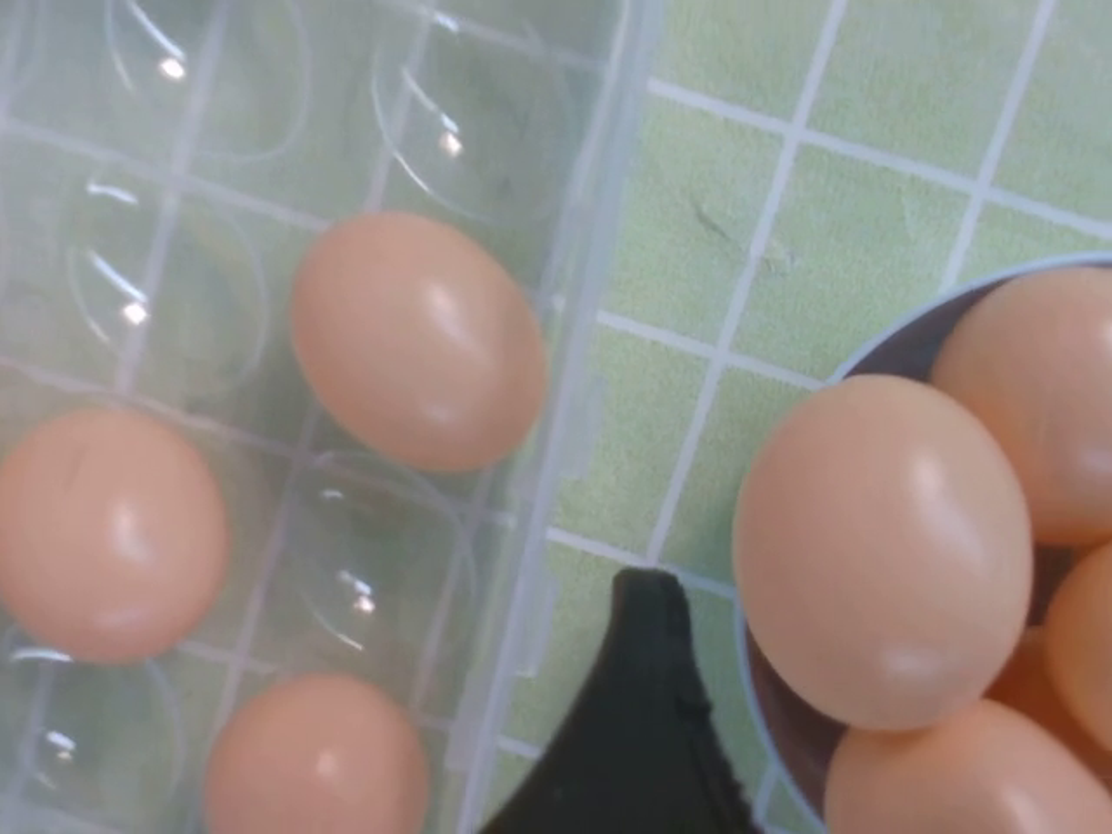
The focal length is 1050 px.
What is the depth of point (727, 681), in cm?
8.7
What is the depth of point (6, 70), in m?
0.219
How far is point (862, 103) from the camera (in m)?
0.214
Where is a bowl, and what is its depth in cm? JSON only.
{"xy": [801, 739], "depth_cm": 19.3}
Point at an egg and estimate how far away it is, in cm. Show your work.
Position in the image: (419, 346)
Edges: (317, 241), (519, 443)
Apparent span = sqrt((519 - 317)^2 + (443 - 241)^2) = 286 px
True span: about 5.1 cm
Depth = focal length * true span / apparent span = 1050 * 5.1 / 286 = 18.7 cm
